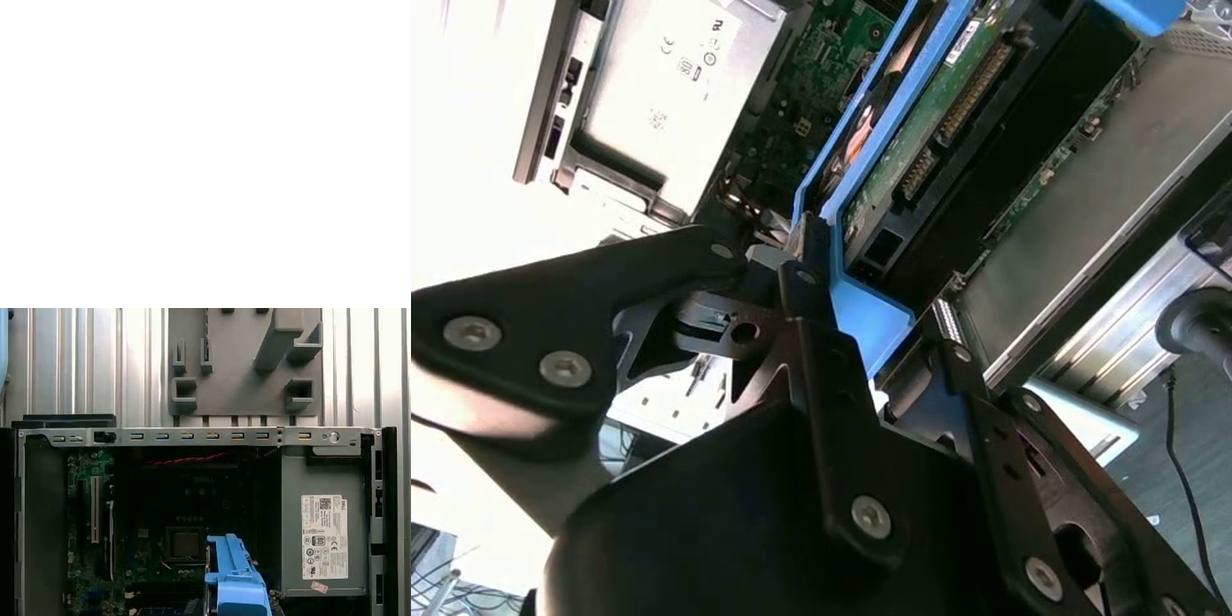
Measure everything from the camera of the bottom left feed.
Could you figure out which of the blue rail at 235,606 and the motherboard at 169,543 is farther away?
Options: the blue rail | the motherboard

the motherboard

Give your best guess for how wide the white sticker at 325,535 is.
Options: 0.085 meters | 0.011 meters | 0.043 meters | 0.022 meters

0.043 meters

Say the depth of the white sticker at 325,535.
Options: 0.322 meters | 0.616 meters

0.322 meters

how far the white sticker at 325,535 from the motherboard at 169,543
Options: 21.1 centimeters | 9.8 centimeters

21.1 centimeters

